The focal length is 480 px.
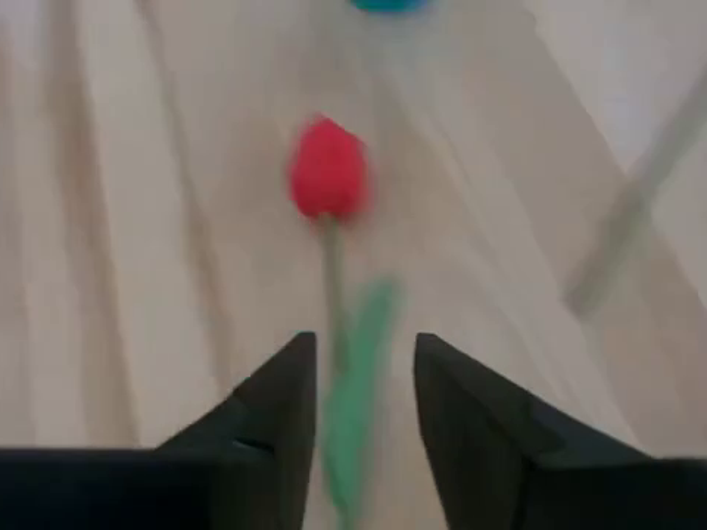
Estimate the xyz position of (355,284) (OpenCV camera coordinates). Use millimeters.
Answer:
(1, 9, 205)

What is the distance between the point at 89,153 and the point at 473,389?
0.792 ft

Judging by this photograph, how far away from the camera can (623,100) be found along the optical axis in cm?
22.4

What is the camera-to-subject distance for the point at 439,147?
224 mm

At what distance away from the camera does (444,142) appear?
0.225 m

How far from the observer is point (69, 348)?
0.677ft

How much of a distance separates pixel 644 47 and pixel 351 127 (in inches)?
5.67

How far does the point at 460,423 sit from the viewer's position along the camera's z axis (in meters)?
0.077

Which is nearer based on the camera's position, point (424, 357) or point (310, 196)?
point (424, 357)

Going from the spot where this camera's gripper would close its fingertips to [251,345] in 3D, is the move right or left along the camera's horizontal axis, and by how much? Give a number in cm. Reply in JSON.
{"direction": "left", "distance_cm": 4.7}

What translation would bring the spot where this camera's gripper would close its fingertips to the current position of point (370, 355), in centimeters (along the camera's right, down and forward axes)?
(0.3, 1.8, 8.4)

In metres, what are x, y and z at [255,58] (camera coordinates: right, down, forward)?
(-0.053, -0.111, 0.251)

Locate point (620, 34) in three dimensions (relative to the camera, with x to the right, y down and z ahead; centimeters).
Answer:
(12.9, -11.2, 23.6)

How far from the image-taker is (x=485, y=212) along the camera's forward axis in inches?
8.33

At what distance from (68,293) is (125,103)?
108mm

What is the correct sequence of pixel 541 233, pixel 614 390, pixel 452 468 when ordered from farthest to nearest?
pixel 541 233
pixel 614 390
pixel 452 468

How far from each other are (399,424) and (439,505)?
3.2 cm

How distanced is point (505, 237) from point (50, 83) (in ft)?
0.857

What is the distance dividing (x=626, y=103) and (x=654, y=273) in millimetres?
82

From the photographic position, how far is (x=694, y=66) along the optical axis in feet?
0.744

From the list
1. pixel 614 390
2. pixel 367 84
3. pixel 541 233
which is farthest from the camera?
pixel 367 84

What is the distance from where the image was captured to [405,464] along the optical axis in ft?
0.593

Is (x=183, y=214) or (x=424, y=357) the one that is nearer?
(x=424, y=357)

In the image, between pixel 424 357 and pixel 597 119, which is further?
pixel 597 119

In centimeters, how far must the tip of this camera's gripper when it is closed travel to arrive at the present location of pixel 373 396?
8.7

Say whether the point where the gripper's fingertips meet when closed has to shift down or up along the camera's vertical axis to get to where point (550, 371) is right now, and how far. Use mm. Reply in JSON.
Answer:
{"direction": "down", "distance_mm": 22}

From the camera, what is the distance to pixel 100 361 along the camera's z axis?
203 millimetres
